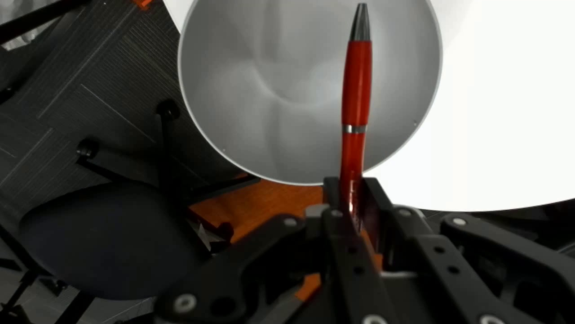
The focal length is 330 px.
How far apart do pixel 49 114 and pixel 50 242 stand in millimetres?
575

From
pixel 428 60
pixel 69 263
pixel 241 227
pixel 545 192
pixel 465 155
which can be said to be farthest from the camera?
pixel 241 227

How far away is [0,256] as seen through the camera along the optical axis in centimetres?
164.0

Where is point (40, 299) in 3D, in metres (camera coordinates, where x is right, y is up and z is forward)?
(-1.465, -0.800, 1.944)

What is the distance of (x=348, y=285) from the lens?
0.268ft

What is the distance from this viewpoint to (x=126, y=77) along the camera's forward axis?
1.142m

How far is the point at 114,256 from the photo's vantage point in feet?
3.091

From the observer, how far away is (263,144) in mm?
278

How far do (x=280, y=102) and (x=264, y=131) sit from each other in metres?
0.031

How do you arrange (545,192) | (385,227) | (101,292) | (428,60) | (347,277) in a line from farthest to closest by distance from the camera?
(101,292) > (545,192) > (428,60) > (385,227) > (347,277)

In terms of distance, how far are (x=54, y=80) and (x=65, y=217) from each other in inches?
22.98

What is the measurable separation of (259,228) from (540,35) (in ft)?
0.930

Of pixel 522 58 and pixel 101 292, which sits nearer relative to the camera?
pixel 522 58

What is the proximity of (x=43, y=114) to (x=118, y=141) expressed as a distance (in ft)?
0.909

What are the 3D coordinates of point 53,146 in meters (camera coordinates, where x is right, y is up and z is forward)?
(-0.952, 0.071, 1.332)

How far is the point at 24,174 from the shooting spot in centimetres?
142.9

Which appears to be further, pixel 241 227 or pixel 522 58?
pixel 241 227

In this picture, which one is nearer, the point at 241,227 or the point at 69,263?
the point at 69,263

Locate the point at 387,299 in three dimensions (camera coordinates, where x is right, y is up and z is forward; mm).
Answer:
(23, -31, 76)

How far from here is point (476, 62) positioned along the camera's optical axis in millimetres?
277

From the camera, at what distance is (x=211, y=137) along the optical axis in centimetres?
24.5

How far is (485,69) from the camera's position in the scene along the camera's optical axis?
280 mm

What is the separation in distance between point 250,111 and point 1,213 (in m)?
1.897
